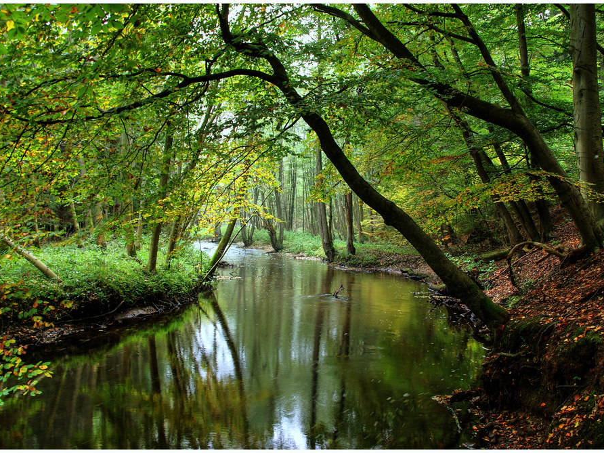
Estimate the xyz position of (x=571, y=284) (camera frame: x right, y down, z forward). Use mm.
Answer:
(4335, 936, 5756)

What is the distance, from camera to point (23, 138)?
4.22 metres

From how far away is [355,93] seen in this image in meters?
7.12

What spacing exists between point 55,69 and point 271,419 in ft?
19.4

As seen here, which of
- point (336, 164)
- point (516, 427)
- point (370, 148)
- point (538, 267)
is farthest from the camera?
point (370, 148)

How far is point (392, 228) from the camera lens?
915 inches

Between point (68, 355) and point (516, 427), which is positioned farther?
point (68, 355)

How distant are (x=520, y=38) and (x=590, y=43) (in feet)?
15.3

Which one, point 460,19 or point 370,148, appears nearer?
point 460,19

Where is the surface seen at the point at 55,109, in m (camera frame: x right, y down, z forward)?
(-2.91, -1.38, 4.12)

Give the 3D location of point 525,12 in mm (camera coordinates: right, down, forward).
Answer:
(4960, -4760, 7950)

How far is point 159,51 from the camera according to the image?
4.95 metres

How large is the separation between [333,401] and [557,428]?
3.19m

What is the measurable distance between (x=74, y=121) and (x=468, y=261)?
14.2 metres

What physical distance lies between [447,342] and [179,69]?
7969 millimetres

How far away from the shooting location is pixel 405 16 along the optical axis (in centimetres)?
709

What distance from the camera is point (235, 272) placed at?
779 inches

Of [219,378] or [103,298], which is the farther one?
[103,298]

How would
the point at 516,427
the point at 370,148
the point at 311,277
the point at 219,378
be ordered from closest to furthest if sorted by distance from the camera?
1. the point at 516,427
2. the point at 219,378
3. the point at 370,148
4. the point at 311,277

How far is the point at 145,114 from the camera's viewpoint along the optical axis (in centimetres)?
531

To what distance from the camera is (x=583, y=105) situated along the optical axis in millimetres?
6230

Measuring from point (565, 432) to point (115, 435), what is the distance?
5.46 metres

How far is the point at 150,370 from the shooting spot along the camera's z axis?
709cm
